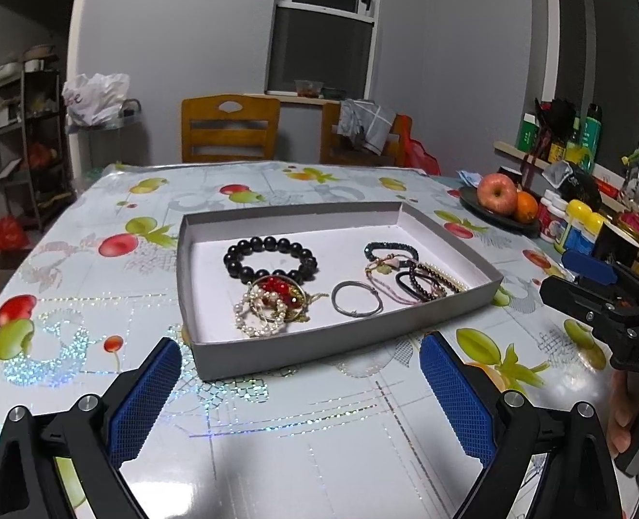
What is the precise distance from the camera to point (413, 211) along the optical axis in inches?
15.54

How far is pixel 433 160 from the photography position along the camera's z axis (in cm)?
122.5

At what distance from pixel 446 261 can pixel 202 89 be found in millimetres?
1248

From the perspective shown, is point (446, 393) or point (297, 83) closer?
point (446, 393)

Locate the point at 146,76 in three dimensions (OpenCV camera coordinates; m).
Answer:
(-0.746, -0.806, 0.960)

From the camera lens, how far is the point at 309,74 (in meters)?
1.264

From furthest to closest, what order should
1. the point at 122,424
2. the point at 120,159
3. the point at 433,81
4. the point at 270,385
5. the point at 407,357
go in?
the point at 433,81, the point at 120,159, the point at 407,357, the point at 270,385, the point at 122,424

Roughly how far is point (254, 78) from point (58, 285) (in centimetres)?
124.4

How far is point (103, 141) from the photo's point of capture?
3.416 feet

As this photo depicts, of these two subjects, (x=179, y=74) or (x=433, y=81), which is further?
(x=433, y=81)

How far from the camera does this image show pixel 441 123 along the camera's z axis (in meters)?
1.344

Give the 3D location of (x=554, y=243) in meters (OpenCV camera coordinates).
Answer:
(0.496, -0.032, 0.483)

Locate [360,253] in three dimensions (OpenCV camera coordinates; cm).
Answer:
(4.8, -0.7, 34.1)

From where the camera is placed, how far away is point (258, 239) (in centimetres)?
31.5

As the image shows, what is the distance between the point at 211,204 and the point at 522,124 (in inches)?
45.77

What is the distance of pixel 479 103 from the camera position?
42.16 inches

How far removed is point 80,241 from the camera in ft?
0.936

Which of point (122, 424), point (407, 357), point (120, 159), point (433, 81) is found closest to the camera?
point (122, 424)

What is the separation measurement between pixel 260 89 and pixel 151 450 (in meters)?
1.377

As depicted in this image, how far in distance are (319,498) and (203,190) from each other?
0.465 metres

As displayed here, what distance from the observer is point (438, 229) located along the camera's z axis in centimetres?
35.8

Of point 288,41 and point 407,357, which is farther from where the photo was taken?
point 288,41

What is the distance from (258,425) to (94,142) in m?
1.487
